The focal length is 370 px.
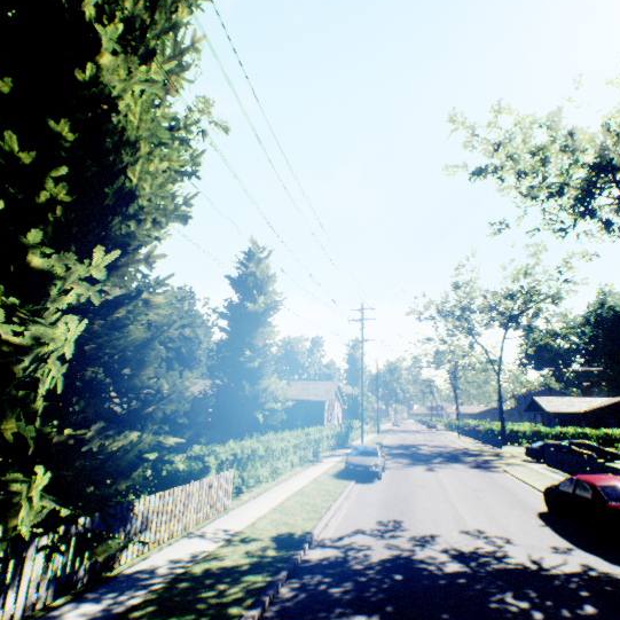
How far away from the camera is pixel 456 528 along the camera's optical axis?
1114 cm

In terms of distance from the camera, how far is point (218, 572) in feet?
24.9

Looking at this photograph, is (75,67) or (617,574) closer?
(75,67)

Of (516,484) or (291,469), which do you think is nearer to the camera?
(516,484)

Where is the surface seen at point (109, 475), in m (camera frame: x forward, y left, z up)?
(5.42, 2.94, -2.44)

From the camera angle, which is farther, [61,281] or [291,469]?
[291,469]

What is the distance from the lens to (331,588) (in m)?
7.22

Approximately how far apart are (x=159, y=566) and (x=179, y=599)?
166 cm

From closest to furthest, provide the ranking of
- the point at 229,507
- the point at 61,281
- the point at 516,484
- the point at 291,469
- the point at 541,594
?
the point at 61,281, the point at 541,594, the point at 229,507, the point at 516,484, the point at 291,469

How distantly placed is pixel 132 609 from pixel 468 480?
18189mm

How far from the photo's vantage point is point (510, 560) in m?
8.70

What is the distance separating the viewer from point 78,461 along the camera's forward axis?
5616mm

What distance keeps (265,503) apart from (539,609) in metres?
9.08

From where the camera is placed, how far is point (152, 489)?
11.5 m

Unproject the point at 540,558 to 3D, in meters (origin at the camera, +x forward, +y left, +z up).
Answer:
(8.89, -5.78, -6.26)

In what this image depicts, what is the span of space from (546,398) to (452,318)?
2282cm

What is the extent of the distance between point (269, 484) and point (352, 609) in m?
11.5

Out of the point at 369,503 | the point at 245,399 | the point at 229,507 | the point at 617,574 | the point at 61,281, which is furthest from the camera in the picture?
the point at 245,399

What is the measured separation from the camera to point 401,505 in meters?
13.8

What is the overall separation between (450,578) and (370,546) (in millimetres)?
2379

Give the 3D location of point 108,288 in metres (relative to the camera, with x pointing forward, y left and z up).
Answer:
(7.48, 4.03, 0.41)

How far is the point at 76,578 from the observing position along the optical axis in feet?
22.7

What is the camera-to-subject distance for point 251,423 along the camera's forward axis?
113 ft
